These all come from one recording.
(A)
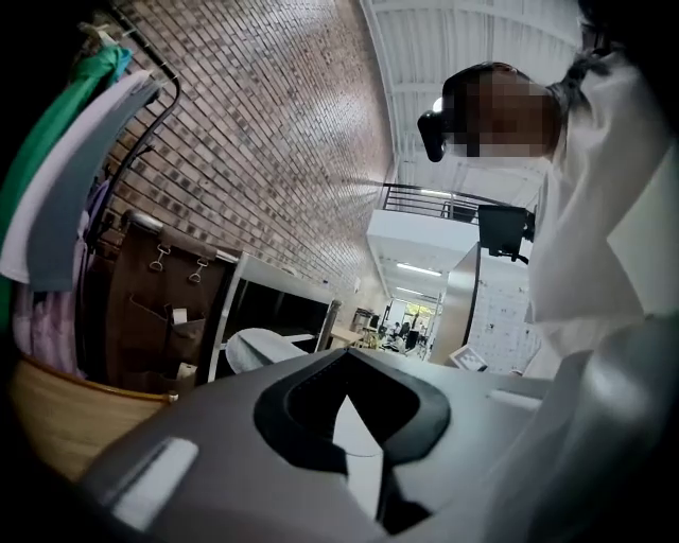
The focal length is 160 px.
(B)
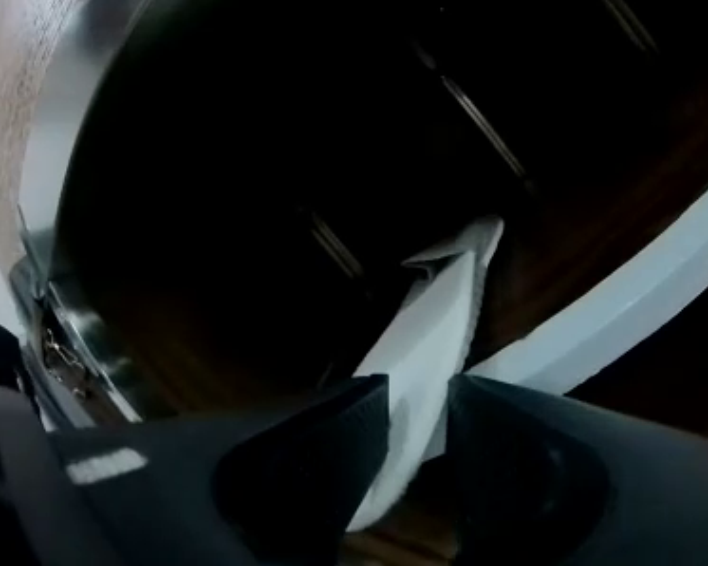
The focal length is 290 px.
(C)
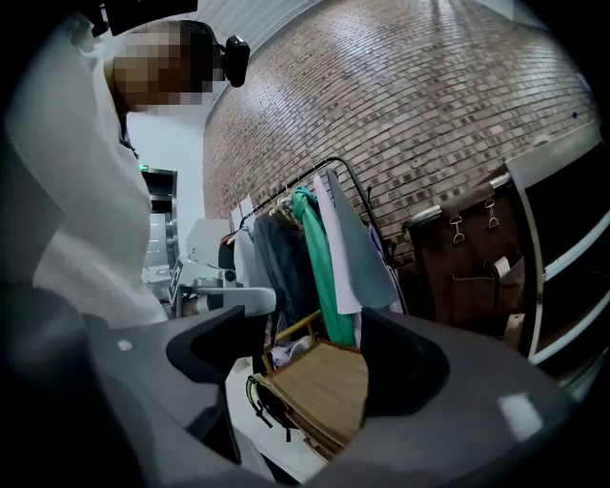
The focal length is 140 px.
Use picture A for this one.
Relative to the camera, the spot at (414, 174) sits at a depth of 425 cm.
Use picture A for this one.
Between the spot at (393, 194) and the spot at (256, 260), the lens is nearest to the spot at (256, 260).
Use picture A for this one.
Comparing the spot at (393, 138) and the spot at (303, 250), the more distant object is the spot at (393, 138).
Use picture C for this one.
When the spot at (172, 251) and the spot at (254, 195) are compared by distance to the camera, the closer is the spot at (254, 195).
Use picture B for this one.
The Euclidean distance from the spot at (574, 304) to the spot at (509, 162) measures 40 cm.
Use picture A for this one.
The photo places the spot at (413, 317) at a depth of 490 cm.
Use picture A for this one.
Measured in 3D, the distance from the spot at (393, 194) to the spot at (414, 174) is 182 cm.
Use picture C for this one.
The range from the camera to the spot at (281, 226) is 84 cm.
